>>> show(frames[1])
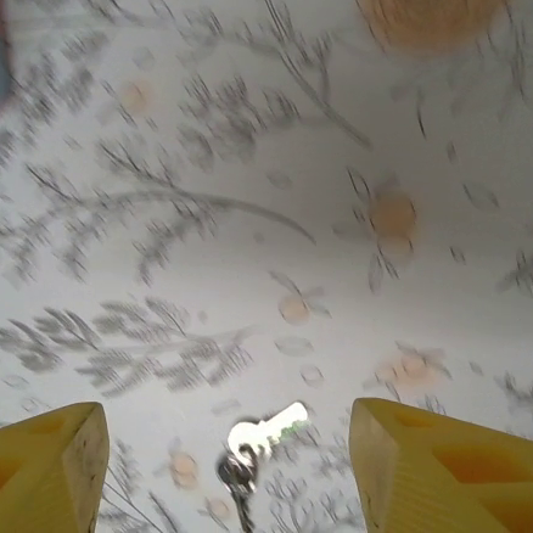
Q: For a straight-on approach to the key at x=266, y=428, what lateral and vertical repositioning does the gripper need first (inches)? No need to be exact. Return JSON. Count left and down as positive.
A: {"left_in": -1, "down_in": 2}
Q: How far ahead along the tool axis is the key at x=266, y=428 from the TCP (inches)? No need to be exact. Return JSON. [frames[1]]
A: {"value_in": 2}
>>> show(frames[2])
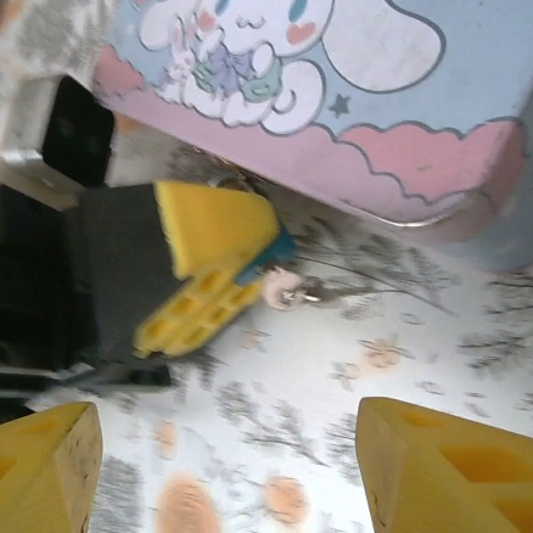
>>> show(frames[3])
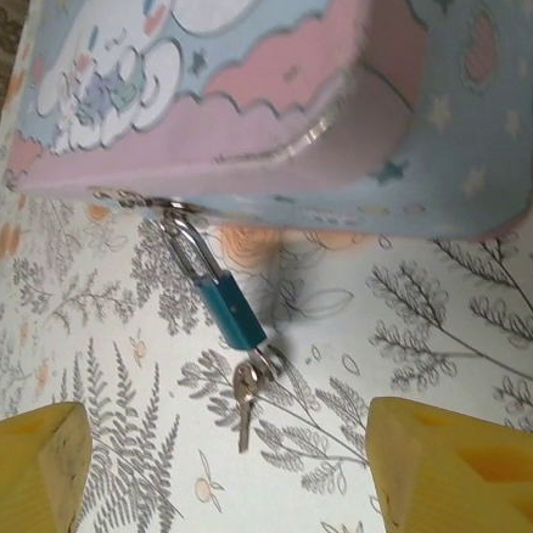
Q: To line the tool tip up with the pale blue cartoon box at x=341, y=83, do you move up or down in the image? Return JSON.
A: {"value": "up"}
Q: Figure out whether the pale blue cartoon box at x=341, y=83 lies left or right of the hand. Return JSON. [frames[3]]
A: {"value": "right"}
